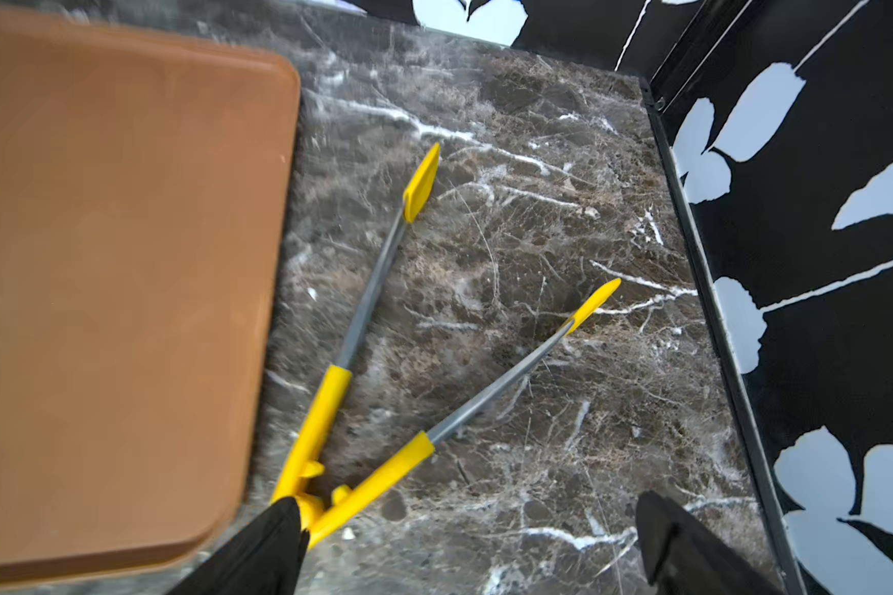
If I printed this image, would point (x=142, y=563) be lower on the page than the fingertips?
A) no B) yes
B
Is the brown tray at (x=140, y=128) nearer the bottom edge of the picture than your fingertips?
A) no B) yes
A
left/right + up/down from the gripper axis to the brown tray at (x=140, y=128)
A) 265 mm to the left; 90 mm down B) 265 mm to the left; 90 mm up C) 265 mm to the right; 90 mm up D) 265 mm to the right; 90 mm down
B
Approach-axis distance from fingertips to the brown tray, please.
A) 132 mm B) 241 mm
B
